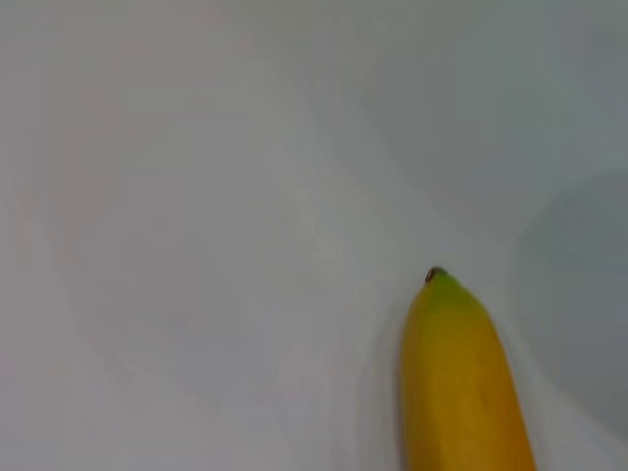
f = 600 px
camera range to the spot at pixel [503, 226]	25.7 centimeters
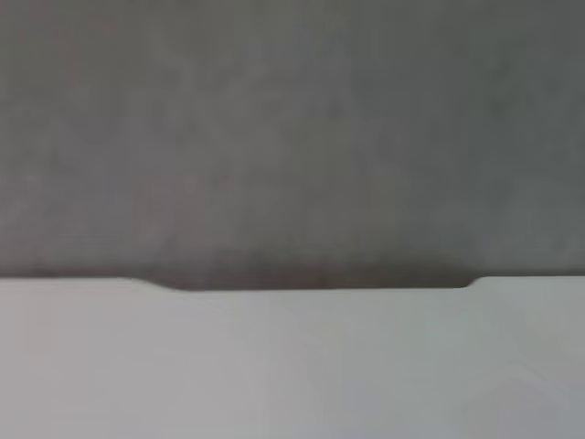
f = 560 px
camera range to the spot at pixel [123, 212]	47.2 centimeters
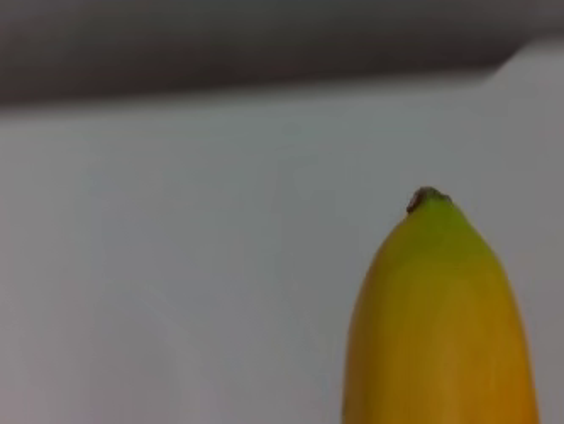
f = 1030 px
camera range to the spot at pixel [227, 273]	41.7 centimeters
